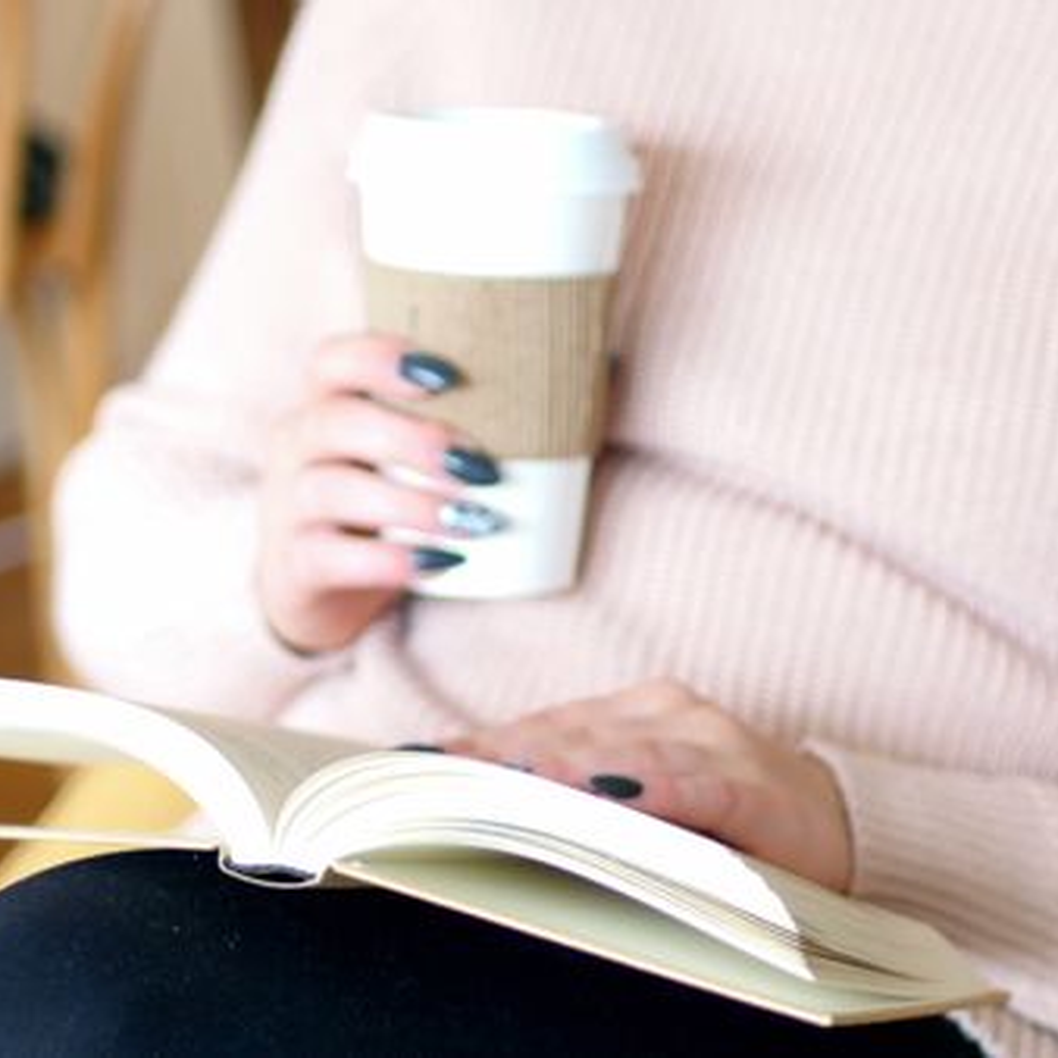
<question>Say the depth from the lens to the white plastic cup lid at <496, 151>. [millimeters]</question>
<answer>1168 millimeters</answer>
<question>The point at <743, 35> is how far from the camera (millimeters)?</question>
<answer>1327 millimeters</answer>
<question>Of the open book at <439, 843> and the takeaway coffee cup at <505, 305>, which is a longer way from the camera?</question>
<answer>the takeaway coffee cup</answer>
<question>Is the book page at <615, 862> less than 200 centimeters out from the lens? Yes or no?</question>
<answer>yes</answer>
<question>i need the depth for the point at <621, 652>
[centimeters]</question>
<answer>130.0 centimeters</answer>
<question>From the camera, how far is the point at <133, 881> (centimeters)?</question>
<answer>113.6 centimeters</answer>
